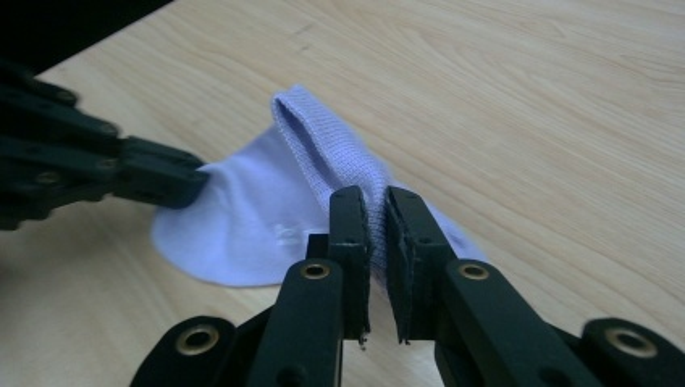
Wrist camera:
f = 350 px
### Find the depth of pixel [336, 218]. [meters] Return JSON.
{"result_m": 0.087}

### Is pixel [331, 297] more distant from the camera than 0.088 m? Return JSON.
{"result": false}

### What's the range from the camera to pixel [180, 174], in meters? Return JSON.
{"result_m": 0.170}

